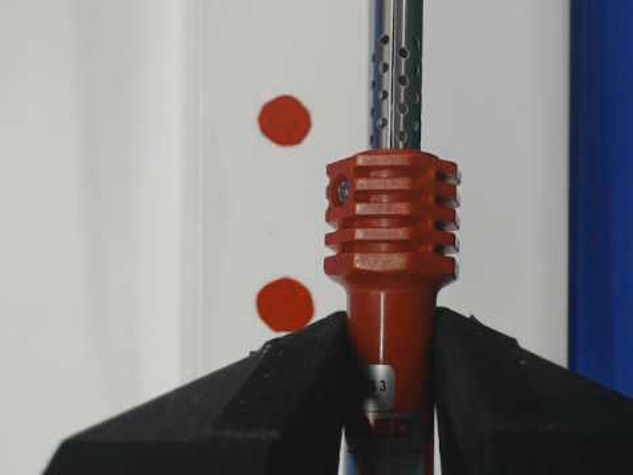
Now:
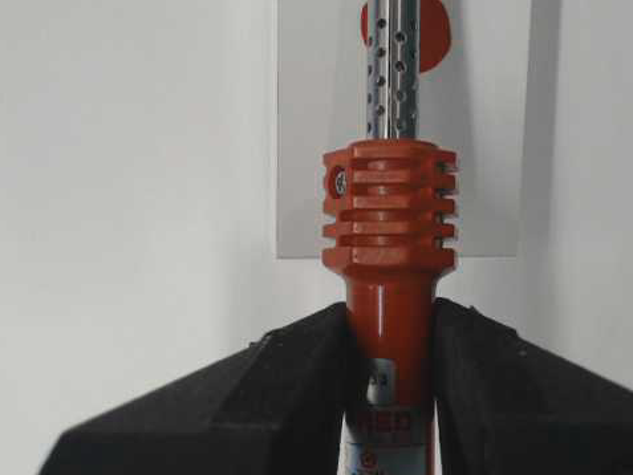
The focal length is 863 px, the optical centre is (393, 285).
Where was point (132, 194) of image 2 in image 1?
[100, 402]
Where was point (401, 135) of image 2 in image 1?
moved
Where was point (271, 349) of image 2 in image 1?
on the gripper
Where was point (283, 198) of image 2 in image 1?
hidden
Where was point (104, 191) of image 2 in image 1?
[81, 401]
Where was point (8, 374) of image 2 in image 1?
out of view
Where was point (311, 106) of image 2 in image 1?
[222, 343]
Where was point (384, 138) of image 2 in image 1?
moved
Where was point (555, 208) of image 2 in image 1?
hidden
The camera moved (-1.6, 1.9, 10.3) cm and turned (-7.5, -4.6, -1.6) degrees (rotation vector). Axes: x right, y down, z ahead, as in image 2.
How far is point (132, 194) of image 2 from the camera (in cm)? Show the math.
In image 1: (100, 402)
Lens distortion: small
Corrected for the turn = (100, 402) rotated by (7.5, 4.6, 1.6) degrees = (176, 280)
Shift in y = 280 − 194 = 86 px
Pixels from centre = 280 − 285 = -5 px
Depth = (focal length × move down − pixels from centre × move ahead) / shift = (863 × 1.9 − (-5) × 10.3) / 86 = (1639.7 − (-51.5)) / 86 = 1691.2 / 86 = 19.7 cm
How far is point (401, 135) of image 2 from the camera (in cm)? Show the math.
In image 1: it moved, so can't triangulate
Estimated depth ≈ 15.4 cm
